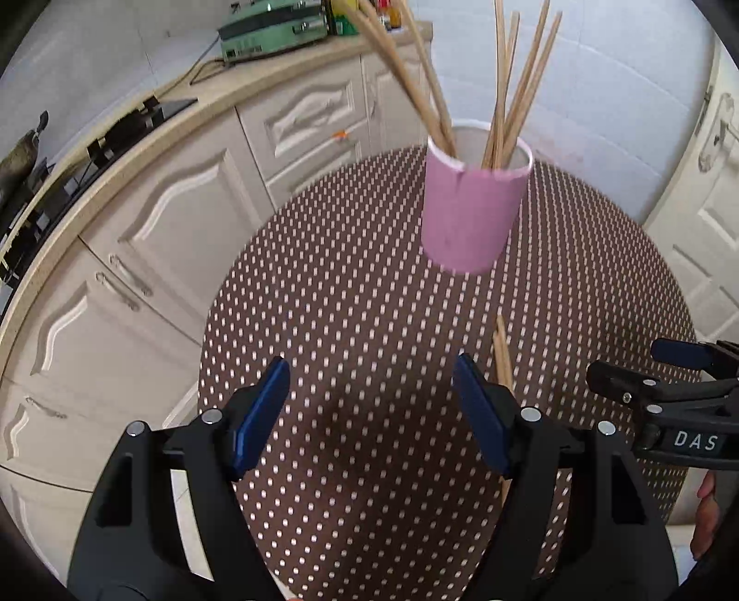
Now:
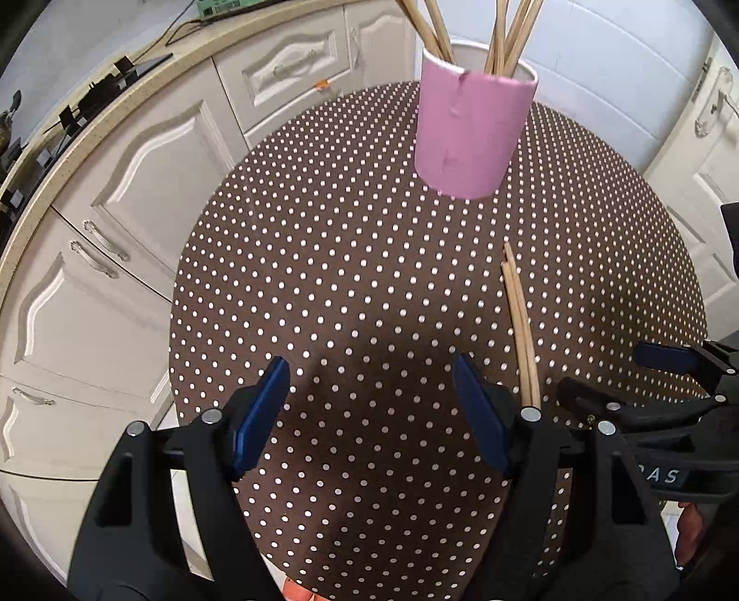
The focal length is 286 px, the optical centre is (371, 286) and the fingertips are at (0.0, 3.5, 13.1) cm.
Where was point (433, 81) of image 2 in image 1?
[435, 172]
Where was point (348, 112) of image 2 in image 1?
[362, 181]
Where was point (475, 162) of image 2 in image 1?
[474, 244]
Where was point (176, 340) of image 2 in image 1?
[203, 369]
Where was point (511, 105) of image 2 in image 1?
[506, 195]
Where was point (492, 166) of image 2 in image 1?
[489, 245]
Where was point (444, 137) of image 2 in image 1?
[446, 222]
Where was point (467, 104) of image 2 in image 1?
[465, 196]
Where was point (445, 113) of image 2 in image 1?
[446, 203]
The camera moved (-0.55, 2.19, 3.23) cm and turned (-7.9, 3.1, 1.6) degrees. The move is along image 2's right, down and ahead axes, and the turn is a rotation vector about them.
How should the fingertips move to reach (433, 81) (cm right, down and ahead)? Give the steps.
In image 1: (435, 172)
Lens distortion: too large to triangulate
Depth ~ 13.8 cm
Right of the camera ~ 3.8 cm
Down from the camera ~ -12.5 cm
Offset = (right, down, depth) - fingertips = (3.8, -12.5, 13.8) - (0.0, 3.5, 13.1) = (3.8, -16.0, 0.7) cm
Between the fingers? no
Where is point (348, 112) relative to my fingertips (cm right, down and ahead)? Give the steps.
In image 1: (362, 181)
Lens distortion: too large to triangulate
Depth ~ 27.3 cm
Right of the camera ~ -2.5 cm
Down from the camera ~ -19.3 cm
Offset = (right, down, depth) - fingertips = (-2.5, -19.3, 27.3) - (0.0, 3.5, 13.1) = (-2.5, -22.8, 14.2) cm
Between the fingers? no
